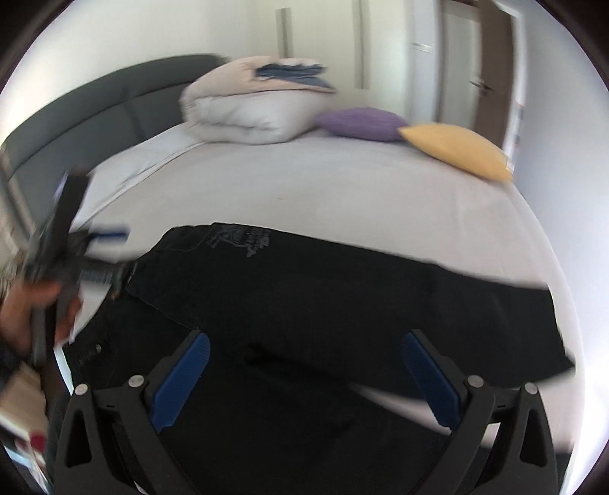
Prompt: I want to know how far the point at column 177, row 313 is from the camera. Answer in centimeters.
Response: about 28.0 cm

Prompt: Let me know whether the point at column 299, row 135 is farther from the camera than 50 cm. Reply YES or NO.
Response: YES

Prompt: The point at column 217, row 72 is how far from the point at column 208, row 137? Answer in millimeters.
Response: about 355 mm

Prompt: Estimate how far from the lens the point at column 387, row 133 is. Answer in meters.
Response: about 0.748 m

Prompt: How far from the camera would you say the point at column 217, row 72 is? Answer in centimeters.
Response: about 79.9 cm

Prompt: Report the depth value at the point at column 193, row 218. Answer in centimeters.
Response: about 47.6 cm

